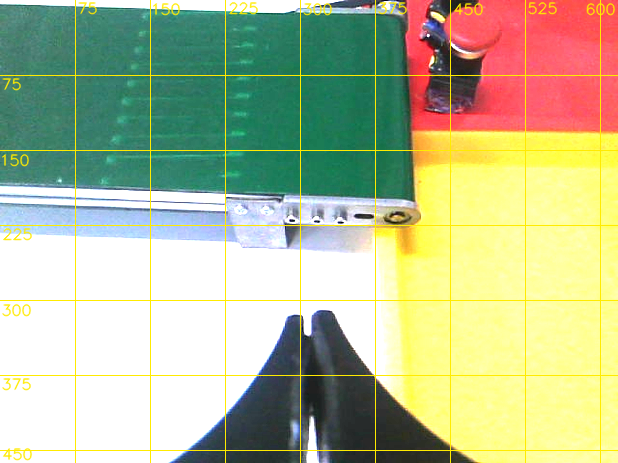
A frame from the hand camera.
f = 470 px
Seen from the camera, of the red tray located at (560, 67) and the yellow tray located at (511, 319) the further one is the red tray.
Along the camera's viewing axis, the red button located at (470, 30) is 321mm out.
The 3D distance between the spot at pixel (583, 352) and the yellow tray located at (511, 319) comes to 46mm.
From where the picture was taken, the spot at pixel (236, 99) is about 312mm away.
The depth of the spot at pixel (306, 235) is 349mm.
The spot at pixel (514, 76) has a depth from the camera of 407mm.
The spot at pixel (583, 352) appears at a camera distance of 301mm.
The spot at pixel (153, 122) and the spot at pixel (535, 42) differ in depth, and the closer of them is the spot at pixel (153, 122).
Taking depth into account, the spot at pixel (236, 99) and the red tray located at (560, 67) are 286mm apart.
